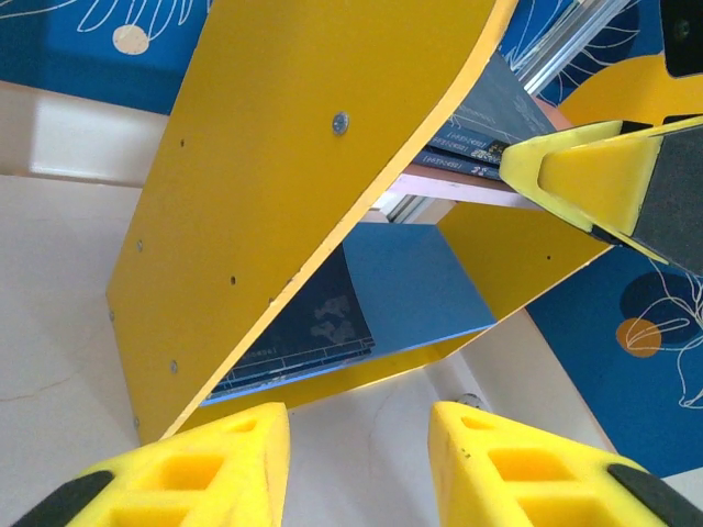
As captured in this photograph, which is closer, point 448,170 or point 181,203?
point 448,170

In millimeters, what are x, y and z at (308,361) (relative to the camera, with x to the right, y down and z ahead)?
(-41, 92, 403)

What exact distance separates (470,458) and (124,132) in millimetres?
619

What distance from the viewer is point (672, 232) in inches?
5.98

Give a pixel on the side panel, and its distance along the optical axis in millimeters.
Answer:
(287, 187), 236 millimeters

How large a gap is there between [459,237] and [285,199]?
0.543 meters

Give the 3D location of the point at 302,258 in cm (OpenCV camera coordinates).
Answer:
(-2.6, -0.2, 22.8)

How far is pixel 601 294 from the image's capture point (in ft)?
2.329

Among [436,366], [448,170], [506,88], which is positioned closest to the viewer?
[448,170]

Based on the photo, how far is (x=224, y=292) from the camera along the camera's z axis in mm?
292

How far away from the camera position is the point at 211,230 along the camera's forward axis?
0.302 meters

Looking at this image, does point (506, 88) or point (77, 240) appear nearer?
point (506, 88)

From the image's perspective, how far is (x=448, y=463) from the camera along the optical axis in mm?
76

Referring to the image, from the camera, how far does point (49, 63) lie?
0.456 metres

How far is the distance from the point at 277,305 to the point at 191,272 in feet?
0.357

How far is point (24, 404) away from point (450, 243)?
0.612 m

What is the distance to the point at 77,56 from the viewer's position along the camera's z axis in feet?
1.514

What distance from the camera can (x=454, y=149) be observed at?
21.4 cm
